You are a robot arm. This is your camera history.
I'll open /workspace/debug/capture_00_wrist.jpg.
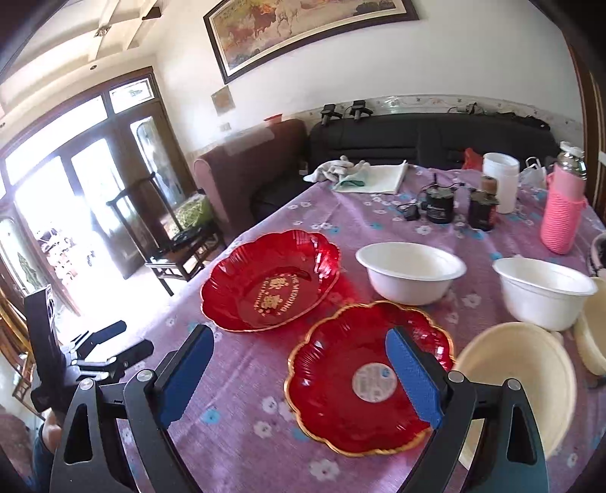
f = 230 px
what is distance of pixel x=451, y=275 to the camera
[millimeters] Approx. 208 millimetres
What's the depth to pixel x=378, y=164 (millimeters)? Approx. 1383 millimetres
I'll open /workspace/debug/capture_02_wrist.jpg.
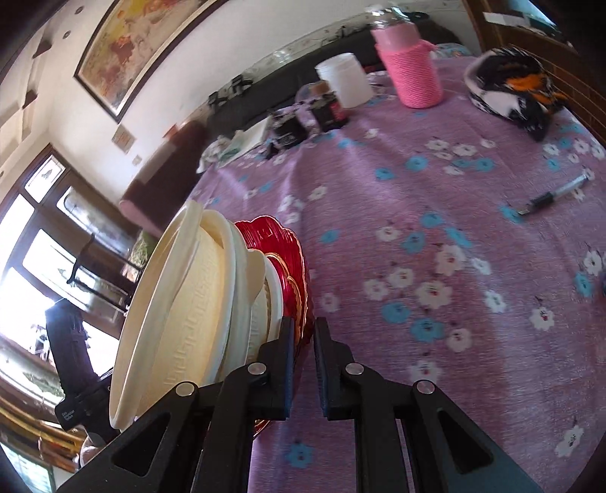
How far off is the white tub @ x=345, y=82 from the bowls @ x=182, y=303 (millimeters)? Approx. 463 millimetres
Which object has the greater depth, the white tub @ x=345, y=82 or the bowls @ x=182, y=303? The white tub
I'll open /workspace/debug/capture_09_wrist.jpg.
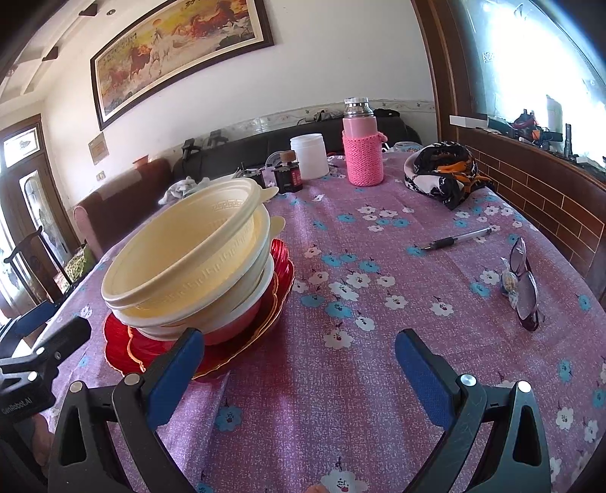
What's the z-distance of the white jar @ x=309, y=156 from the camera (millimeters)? Approx. 521 millimetres
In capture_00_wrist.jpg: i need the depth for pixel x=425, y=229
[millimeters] Approx. 364 millimetres
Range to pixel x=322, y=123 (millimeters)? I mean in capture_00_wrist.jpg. Approx. 1497 millimetres
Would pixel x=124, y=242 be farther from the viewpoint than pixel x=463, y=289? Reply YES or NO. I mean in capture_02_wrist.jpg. YES
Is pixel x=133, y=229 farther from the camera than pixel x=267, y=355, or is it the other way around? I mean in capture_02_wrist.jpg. Pixel x=133, y=229
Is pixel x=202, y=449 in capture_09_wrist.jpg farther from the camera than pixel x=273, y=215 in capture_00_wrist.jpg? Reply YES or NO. NO
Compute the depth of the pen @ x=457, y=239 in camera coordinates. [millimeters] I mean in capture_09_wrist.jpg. Approx. 247 millimetres
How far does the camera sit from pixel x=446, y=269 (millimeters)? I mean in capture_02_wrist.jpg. Approx. 149 millimetres
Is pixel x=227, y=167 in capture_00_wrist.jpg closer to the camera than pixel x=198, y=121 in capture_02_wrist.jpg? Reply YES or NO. YES
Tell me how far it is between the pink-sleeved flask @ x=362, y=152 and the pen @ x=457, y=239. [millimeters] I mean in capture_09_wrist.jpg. Approx. 259 millimetres
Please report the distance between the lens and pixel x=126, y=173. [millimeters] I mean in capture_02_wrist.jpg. Approx. 2154 millimetres
